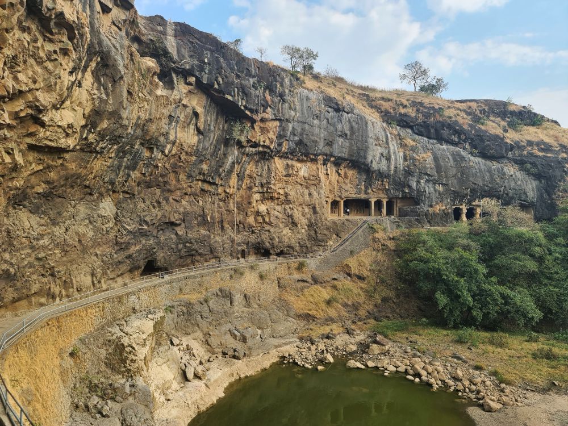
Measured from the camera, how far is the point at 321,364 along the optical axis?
1836cm

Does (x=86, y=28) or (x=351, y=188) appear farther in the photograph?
(x=351, y=188)

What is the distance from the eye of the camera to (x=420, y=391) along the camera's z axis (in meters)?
16.2

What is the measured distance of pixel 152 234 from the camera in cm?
2041

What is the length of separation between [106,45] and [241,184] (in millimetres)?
13681

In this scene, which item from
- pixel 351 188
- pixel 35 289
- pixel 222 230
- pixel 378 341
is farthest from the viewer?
pixel 351 188

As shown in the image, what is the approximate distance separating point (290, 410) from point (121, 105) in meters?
15.4

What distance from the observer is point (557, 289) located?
75.4ft

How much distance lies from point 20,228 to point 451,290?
24197 mm

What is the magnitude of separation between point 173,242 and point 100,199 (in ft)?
18.8

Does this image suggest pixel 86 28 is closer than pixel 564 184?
Yes

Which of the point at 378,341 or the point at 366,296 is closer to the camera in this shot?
the point at 378,341

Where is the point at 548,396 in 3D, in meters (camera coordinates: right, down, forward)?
(11.83, 8.22, 15.02)

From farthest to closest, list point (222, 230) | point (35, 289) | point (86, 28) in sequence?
1. point (222, 230)
2. point (35, 289)
3. point (86, 28)

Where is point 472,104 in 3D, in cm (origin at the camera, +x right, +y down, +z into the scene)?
(2509, -1437, 4459)

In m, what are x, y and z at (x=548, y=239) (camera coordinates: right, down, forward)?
(22.53, 2.25, 28.61)

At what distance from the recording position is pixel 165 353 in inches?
605

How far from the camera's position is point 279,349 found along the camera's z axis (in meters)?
19.4

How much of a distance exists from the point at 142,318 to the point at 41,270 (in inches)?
187

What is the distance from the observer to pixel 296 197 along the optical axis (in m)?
28.9

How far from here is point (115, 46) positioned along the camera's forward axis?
46.9ft

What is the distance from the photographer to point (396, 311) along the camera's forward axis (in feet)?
80.6

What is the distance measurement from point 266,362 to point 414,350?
8625mm
